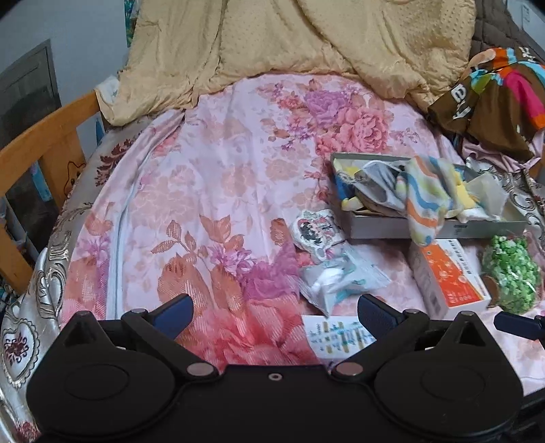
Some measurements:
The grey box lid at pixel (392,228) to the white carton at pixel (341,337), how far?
The grey box lid at pixel (392,228) and the white carton at pixel (341,337) are 16.7 centimetres apart.
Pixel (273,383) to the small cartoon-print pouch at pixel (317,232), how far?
Pixel (273,383) and the small cartoon-print pouch at pixel (317,232) are 28.1 centimetres apart.
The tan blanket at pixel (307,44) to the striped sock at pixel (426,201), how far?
The tan blanket at pixel (307,44) and the striped sock at pixel (426,201) are 60.1 centimetres apart.
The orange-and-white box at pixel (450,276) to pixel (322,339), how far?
The orange-and-white box at pixel (450,276) and pixel (322,339) are 18.9 centimetres apart.
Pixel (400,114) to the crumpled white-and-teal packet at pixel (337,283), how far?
Pixel (400,114) and the crumpled white-and-teal packet at pixel (337,283) are 58.6 centimetres apart.
